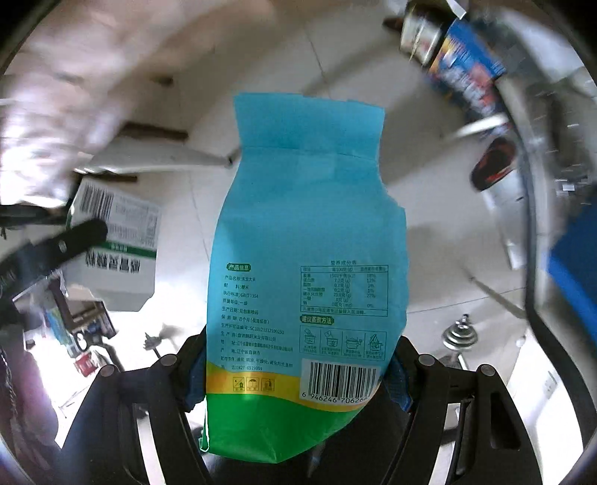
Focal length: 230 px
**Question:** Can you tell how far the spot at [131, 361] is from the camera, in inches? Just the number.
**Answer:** 55.3

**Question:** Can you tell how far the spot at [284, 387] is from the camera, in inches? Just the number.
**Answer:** 3.0

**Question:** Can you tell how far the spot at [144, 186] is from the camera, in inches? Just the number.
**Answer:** 34.6

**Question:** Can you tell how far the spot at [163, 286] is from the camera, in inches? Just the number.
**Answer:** 38.9

